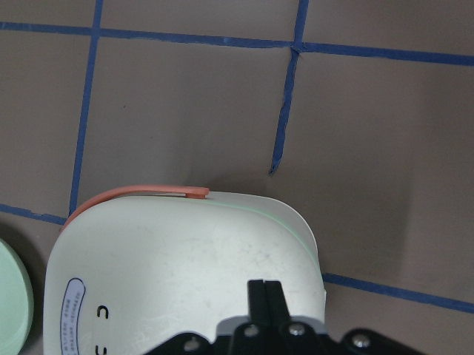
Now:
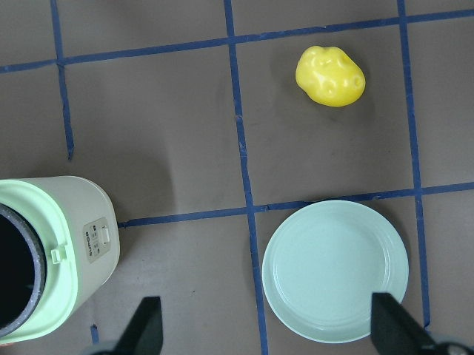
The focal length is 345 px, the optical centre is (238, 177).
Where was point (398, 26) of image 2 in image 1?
out of view
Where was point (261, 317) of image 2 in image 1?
out of view
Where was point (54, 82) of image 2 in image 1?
[280, 71]
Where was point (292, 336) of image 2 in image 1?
out of view
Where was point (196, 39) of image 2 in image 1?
out of view
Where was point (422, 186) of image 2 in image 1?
out of view
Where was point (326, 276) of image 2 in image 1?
out of view
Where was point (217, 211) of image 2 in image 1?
[455, 300]
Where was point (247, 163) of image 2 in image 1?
out of view
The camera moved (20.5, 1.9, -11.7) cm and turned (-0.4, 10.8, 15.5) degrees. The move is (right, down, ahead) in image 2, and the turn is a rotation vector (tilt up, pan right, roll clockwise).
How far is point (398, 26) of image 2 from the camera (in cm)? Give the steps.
Same point in image 1: out of view, so can't triangulate
Depth by eye ≈ 47.8 cm
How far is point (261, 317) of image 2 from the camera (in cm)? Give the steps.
Same point in image 1: out of view, so can't triangulate
Depth by eye ≈ 50.4 cm
